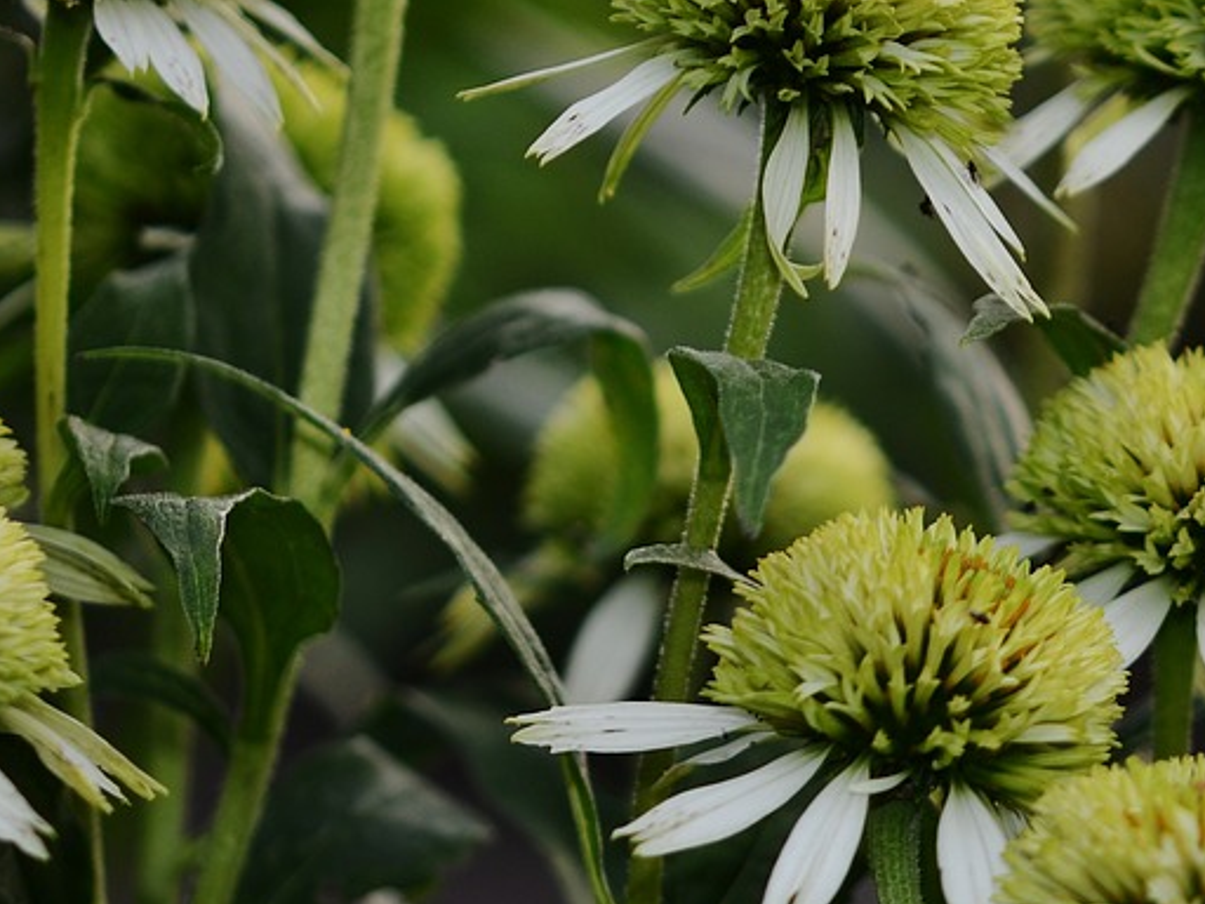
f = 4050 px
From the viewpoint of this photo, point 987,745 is thirty-eight centimetres away.
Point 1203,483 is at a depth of forty-one centimetres.
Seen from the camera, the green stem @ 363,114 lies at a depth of forty-four centimetres.
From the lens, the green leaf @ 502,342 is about forty-four centimetres away.
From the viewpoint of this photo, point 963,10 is forty centimetres away.
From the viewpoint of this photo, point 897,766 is thirty-eight centimetres away.
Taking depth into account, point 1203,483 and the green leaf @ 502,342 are eight centimetres apart.
